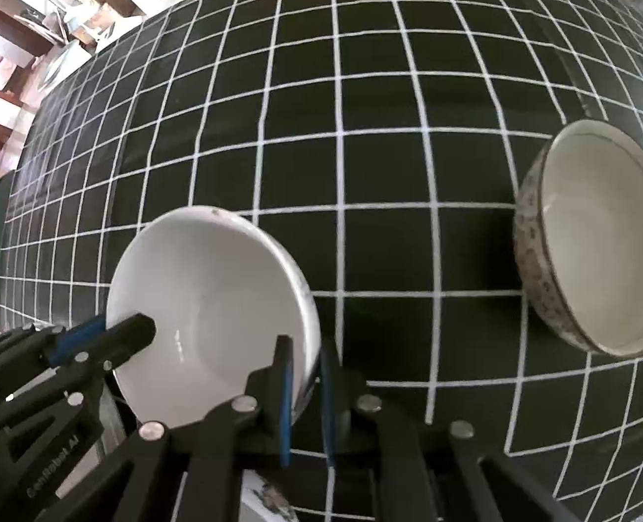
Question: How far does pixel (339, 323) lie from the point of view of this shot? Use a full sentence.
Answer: Pixel (339, 323) lies at roughly 15.7 centimetres from the camera.

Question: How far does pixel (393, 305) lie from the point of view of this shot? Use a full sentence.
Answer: Pixel (393, 305) lies at roughly 15.2 centimetres from the camera.

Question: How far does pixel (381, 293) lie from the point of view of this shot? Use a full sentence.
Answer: Pixel (381, 293) lies at roughly 15.4 centimetres from the camera.

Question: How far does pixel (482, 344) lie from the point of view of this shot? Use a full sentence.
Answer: Pixel (482, 344) lies at roughly 13.8 centimetres from the camera.

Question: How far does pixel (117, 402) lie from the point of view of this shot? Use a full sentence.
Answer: Pixel (117, 402) lies at roughly 18.6 centimetres from the camera.

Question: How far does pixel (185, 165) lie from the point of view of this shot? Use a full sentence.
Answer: Pixel (185, 165) lies at roughly 19.6 centimetres from the camera.

